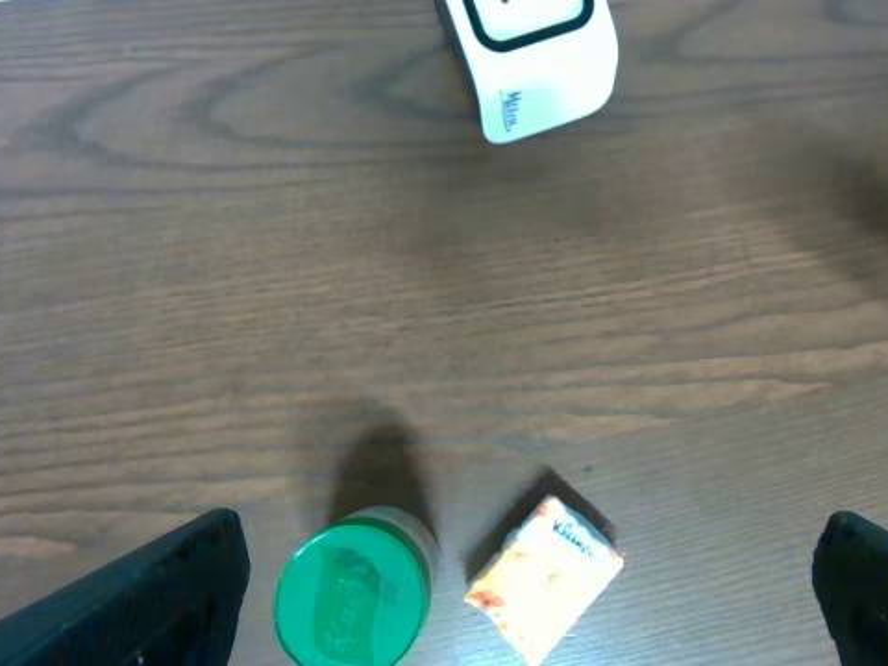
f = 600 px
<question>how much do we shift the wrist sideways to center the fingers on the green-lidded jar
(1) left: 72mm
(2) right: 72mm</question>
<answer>1</answer>
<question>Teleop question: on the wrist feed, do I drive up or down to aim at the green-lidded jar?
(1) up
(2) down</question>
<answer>2</answer>
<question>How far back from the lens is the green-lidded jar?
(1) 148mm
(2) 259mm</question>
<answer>2</answer>
